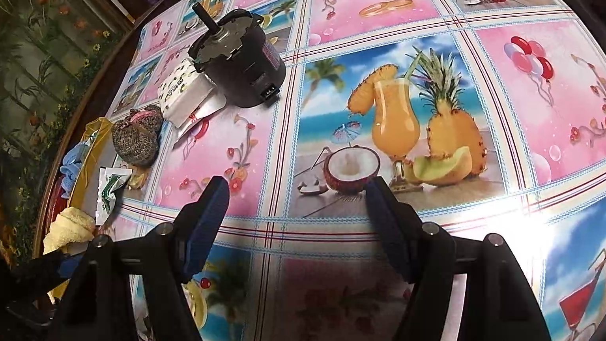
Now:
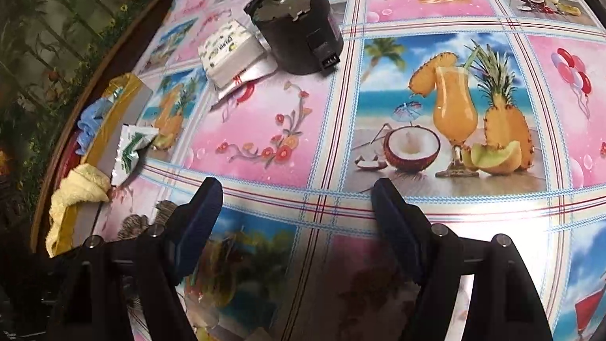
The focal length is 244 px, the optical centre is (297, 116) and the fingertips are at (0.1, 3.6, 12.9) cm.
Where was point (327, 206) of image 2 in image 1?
[275, 232]
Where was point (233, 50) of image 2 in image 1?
[184, 91]
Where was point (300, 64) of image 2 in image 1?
[245, 98]
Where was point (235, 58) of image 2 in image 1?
[187, 98]
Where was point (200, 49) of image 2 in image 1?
[159, 91]
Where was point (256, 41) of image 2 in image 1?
[205, 79]
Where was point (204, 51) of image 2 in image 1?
[161, 93]
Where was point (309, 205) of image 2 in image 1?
[259, 232]
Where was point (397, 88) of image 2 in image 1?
[336, 110]
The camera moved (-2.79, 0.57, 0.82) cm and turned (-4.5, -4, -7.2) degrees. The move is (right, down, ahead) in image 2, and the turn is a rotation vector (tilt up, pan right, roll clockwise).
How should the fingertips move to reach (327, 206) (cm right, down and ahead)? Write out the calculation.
Same point in image 1: (275, 232)
Lens distortion: too large to triangulate
Depth ≈ 12.8 cm
Right of the camera ≈ 1.7 cm
Down from the camera ≈ 5.0 cm
From the fingertips = (right, down, depth) − fingertips = (1.7, 5.0, 12.8) − (0.1, 3.6, 12.9) = (1.6, 1.4, -0.1) cm
Would closing now pinch that exact spot? maybe
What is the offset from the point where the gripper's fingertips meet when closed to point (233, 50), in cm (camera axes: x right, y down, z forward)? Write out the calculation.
Same point in image 1: (184, 91)
Lens distortion: too large to triangulate
Depth ≈ 19.4 cm
Right of the camera ≈ -5.4 cm
Down from the camera ≈ -5.5 cm
From the fingertips = (right, down, depth) − fingertips = (-5.4, -5.5, 19.4) − (0.1, 3.6, 12.9) = (-5.5, -9.1, 6.5) cm
Would closing now pinch that exact spot? no
